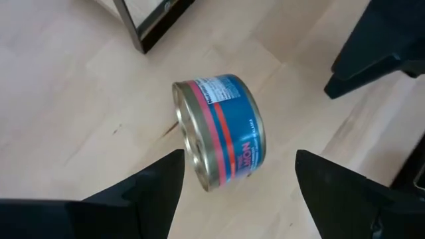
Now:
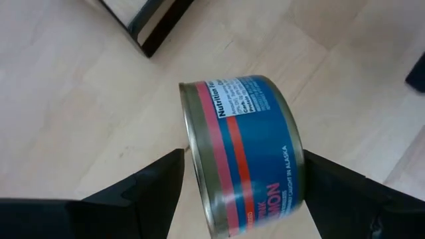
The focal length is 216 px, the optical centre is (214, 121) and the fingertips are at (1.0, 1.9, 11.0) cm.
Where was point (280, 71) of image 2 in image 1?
[245, 74]
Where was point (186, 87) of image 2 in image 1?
[182, 85]
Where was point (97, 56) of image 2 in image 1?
[99, 49]
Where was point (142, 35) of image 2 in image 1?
[142, 36]
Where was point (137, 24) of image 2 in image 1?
[142, 28]
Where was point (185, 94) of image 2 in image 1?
[183, 90]
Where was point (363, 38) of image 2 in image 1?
[305, 57]
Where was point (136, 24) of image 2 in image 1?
[141, 28]
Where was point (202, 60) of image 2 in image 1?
[187, 60]
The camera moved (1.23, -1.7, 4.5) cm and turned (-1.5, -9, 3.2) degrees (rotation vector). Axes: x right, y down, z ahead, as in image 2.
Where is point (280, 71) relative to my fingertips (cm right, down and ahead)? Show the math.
In image 1: (245, 74)
Lens distortion: small
Corrected for the turn = (245, 74) rotated by (1.5, 9, -3.2) degrees = (278, 64)
Disparity in y = 64 - 71 = -7 px, too small to triangulate
Depth: about 16.6 cm
Right of the camera = (x - centre x) * depth / focal length = (280 - 214) * 16.6 / 216 = 5.1 cm
Down from the camera = (y - centre y) * depth / focal length = (71 - 121) * 16.6 / 216 = -3.8 cm
From the fingertips = (right, down, depth) - fingertips = (5.1, -3.8, 16.6) - (1.0, 1.9, 11.0) = (4.1, -5.7, 5.6) cm
Is that point where the fingertips would close? no
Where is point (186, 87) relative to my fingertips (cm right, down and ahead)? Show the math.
In image 1: (182, 85)
Lens distortion: small
Corrected for the turn = (182, 85) rotated by (1.5, 9, -3.2) degrees = (214, 80)
Disparity in x = 214 - 186 = 28 px
Pixels from centre = 214 - 214 = 0 px
Depth = (focal length * move right - pixels from centre * move ahead) / disparity = (216 * 1.23 - 0 * 4.5) / 28 = (265.68 - 0) / 28 = 265.68 / 28 = 9.5 cm
Right of the camera = (x - centre x) * depth / focal length = (186 - 214) * 9.5 / 216 = -1.2 cm
Down from the camera = (y - centre y) * depth / focal length = (87 - 121) * 9.5 / 216 = -1.5 cm
From the fingertips = (right, down, depth) - fingertips = (-1.2, -1.5, 9.5) - (1.0, 1.9, 11.0) = (-2.2, -3.4, -1.5) cm
Is that point where the fingertips would close? no
